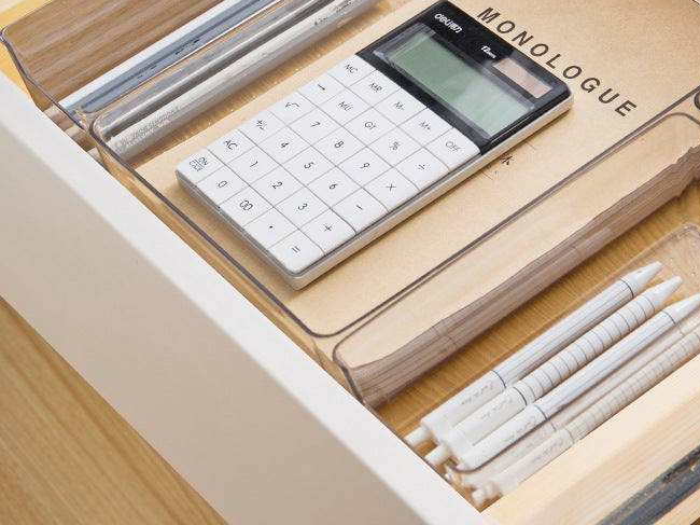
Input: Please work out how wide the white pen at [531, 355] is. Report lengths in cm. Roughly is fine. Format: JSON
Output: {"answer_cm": 1}
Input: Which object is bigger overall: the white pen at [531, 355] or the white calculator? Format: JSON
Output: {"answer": "white calculator"}
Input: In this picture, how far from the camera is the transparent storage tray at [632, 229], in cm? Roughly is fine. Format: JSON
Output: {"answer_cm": 95}
